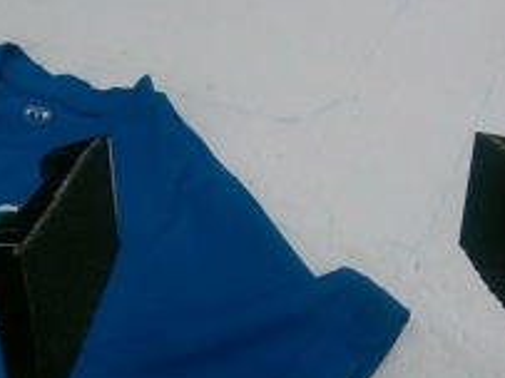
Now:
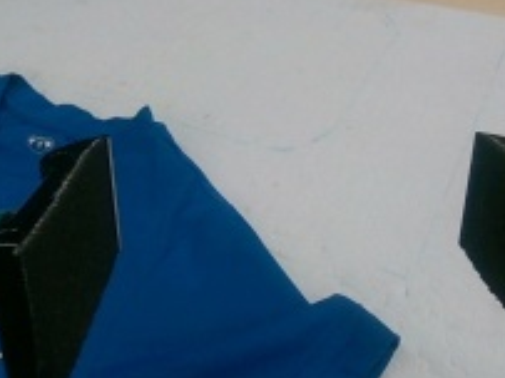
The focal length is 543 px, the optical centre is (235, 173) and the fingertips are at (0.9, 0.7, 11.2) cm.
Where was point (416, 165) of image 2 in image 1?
[426, 136]
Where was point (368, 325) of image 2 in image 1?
[377, 299]
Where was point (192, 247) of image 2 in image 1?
[194, 219]
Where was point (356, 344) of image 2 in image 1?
[365, 319]
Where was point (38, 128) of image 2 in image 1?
[35, 98]
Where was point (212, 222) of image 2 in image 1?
[215, 194]
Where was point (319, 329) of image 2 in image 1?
[326, 304]
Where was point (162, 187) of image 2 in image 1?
[163, 158]
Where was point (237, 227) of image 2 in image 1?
[241, 199]
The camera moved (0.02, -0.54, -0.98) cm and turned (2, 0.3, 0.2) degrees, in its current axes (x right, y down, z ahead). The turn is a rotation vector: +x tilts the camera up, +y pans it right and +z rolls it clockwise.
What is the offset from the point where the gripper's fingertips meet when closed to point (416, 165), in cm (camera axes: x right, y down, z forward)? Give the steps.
In image 1: (426, 136)
Lens distortion: small
Corrected for the turn = (426, 136) rotated by (-2, -0.3, -0.2) degrees = (422, 154)
Parallax in y = 154 − 165 = -11 px
Pixels from centre = 154 − 173 = -19 px
Depth = (focal length × move down − pixels from centre × move ahead) ÷ parallax = (543 × (-0.54) − (-19) × (-0.98)) ÷ (-11) = (-293.22 − 18.62) ÷ (-11) = -311.84 ÷ (-11) = 28.3 cm
Right of the camera = (x − centre x) × depth ÷ focal length = (416 − 235) × 28.3 ÷ 543 = 9.4 cm
Down from the camera = (y − centre y) × depth ÷ focal length = (165 − 173) × 28.3 ÷ 543 = -0.4 cm
Offset = (right, down, depth) − fingertips = (9.4, -0.4, 28.3) − (0.9, 0.7, 11.2) = (8.5, -1.1, 17.1) cm
Between the fingers? no
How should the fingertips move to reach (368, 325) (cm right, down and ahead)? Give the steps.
In image 1: (377, 299)
Lens distortion: small
Corrected for the turn = (377, 299) rotated by (-2, -0.3, -0.2) degrees = (376, 318)
Parallax in x = 376 − 368 = 8 px, too small to triangulate
Depth by eye ≈ 20.8 cm
Right of the camera = (x − centre x) × depth ÷ focal length = (368 − 235) × 20.8 ÷ 543 = 5.1 cm
Down from the camera = (y − centre y) × depth ÷ focal length = (325 − 173) × 20.8 ÷ 543 = 5.8 cm
Offset = (right, down, depth) − fingertips = (5.1, 5.8, 20.8) − (0.9, 0.7, 11.2) = (4.2, 5.1, 9.6) cm
Between the fingers? no
